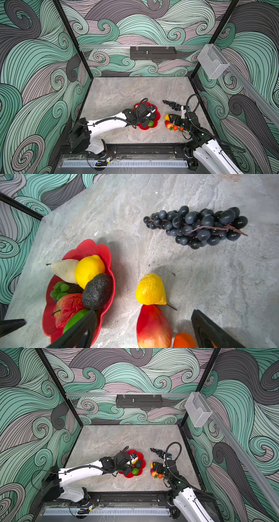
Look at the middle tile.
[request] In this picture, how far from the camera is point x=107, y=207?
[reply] It's roughly 38 cm from the lens.
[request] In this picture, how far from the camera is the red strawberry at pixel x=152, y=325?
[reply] It's roughly 15 cm from the lens.
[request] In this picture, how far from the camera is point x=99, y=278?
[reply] It's roughly 21 cm from the lens.
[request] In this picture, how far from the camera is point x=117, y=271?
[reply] It's roughly 27 cm from the lens.
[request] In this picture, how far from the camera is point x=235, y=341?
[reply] It's roughly 6 cm from the lens.
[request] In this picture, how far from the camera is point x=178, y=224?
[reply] It's roughly 18 cm from the lens.
